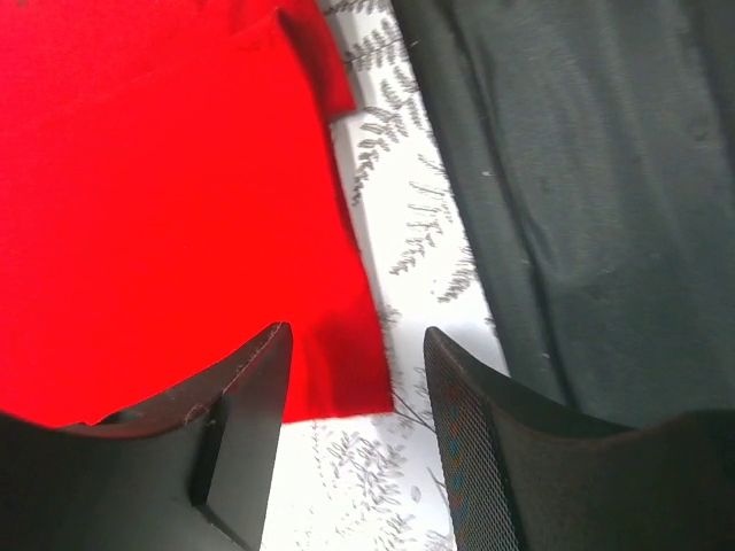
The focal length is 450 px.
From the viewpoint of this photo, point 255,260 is 7 in away.
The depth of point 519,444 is 2 in.
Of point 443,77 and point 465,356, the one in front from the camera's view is point 465,356.
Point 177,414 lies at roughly 3 in from the camera.
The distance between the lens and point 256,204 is 7 in.
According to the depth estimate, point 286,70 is 6 in from the camera.
